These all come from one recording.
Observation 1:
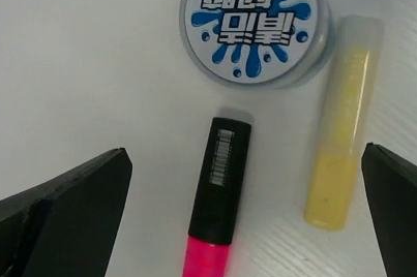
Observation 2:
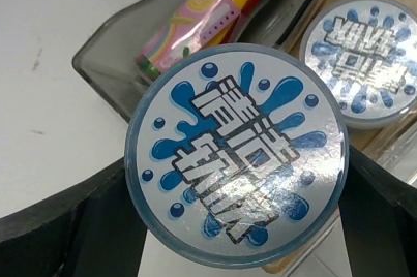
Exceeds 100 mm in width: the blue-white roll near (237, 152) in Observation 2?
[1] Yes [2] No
2
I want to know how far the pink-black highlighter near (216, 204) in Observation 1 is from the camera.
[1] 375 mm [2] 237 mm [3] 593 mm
2
